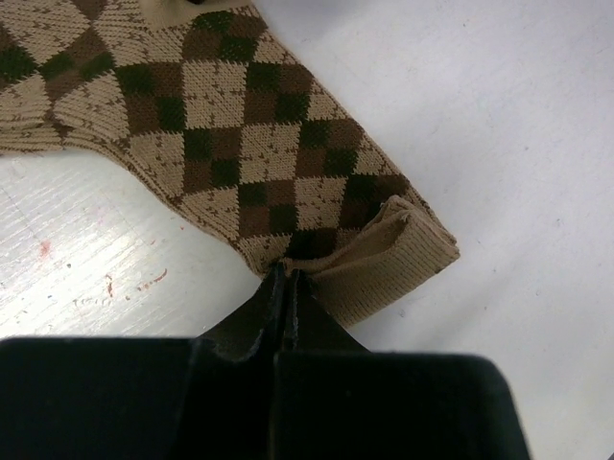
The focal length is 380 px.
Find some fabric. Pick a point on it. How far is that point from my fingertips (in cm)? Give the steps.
Where the fingertips would meet: at (290, 277), depth ≈ 14.9 cm
Fabric: at (188, 96), depth ≈ 14.6 cm
Forward = object depth - fingertip depth = 14.6 - 14.9 = -0.3 cm
Right of the fingertips ≈ -4.0 cm
Down from the fingertips ≈ -7.1 cm
Straight-line distance = sqrt(forward^2 + right^2 + down^2) = sqrt((-0.3)^2 + (-4.0)^2 + (-7.1)^2) = 8.2 cm
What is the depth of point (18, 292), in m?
0.139
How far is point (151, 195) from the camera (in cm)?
15.1
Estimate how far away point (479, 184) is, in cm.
18.5
